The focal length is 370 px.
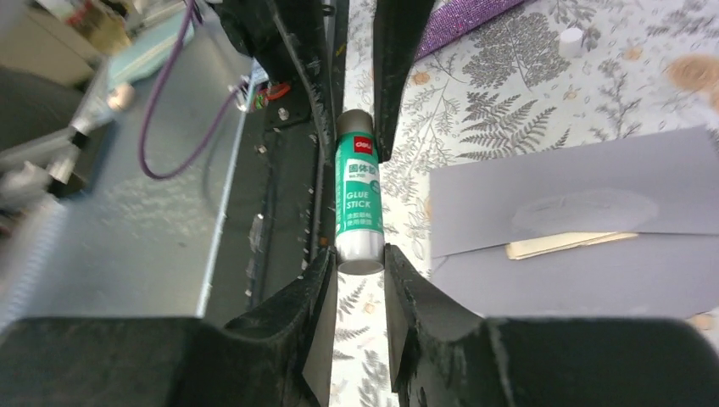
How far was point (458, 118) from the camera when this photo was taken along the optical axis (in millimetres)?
383

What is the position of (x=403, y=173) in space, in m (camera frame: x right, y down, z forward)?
(0.041, -0.035, 0.378)

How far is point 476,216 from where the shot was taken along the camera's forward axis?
0.326 metres

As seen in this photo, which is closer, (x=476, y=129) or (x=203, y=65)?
(x=476, y=129)

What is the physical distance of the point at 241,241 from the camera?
0.416 meters

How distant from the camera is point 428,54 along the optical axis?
17.44 inches

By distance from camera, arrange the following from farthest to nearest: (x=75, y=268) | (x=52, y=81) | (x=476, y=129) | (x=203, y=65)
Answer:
1. (x=52, y=81)
2. (x=203, y=65)
3. (x=75, y=268)
4. (x=476, y=129)

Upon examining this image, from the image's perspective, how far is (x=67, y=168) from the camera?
651mm

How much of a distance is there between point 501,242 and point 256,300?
24.3 centimetres

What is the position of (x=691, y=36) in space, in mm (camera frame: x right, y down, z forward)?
(294, -154, 326)

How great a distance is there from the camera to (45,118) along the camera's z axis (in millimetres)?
1251

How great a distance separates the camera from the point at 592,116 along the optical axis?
32.8 cm

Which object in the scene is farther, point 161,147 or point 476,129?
point 161,147

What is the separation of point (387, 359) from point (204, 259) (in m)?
0.249

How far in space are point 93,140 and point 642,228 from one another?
81.9cm

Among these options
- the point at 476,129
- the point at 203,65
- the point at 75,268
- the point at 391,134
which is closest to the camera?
the point at 391,134

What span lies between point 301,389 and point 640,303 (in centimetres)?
28.0

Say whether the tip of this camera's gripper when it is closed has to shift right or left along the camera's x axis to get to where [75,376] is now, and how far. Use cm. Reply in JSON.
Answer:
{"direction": "left", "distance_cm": 2.3}

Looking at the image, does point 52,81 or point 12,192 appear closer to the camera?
point 12,192

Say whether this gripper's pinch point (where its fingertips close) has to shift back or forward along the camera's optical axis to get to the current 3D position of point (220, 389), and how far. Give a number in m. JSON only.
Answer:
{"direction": "back", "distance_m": 0.114}

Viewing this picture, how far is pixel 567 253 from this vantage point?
28.5 cm

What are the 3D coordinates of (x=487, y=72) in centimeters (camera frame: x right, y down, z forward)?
(13.5, -14.6, 39.6)

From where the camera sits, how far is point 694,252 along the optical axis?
25.3 cm

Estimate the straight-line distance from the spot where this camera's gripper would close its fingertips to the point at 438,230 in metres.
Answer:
0.197

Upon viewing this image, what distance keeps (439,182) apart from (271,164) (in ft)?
0.701

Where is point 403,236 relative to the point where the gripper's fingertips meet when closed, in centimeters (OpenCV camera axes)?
(3.9, 0.9, 19.6)

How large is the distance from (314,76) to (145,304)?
1.357 feet
